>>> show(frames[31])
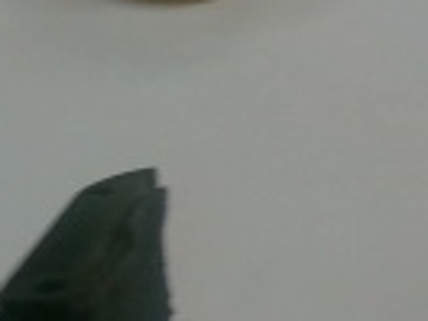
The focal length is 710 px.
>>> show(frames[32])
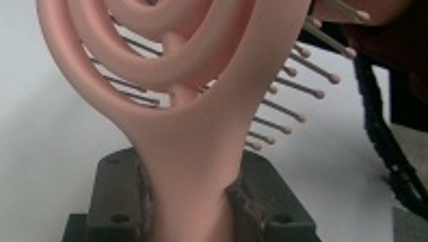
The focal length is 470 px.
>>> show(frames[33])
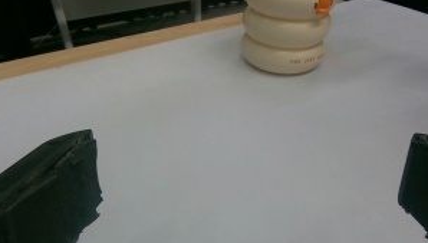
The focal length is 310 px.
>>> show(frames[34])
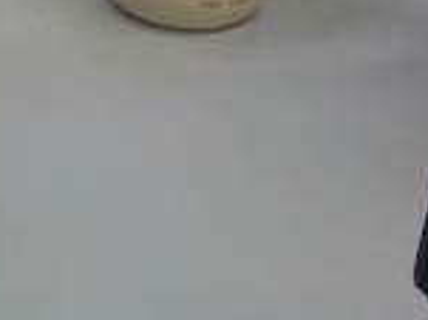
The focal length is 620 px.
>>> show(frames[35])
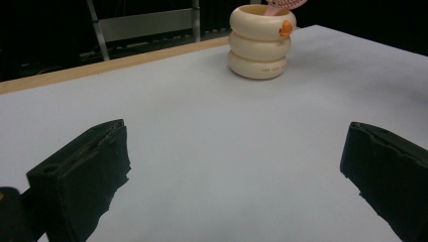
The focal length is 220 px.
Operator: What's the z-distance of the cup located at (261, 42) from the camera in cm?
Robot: 32.7 cm.
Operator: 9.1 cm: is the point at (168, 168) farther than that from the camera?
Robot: Yep.
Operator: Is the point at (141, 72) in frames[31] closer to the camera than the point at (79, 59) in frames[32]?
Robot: Nope.
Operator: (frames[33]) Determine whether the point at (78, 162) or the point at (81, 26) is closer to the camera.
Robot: The point at (78, 162).
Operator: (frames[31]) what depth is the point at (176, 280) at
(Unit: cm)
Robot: 22.3 cm.
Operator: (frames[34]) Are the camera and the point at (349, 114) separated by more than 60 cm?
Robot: Nope.
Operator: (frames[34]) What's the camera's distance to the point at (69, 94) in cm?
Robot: 30.7 cm.
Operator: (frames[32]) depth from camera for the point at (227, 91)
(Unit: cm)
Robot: 8.4 cm.
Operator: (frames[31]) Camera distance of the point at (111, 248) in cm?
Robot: 8.2 cm.
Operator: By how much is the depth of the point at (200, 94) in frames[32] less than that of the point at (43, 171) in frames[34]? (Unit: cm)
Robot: 17.2 cm.
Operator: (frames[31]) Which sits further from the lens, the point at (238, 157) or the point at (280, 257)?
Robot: The point at (238, 157).
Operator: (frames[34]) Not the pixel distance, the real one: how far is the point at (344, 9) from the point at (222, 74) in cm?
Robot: 12.8 cm.
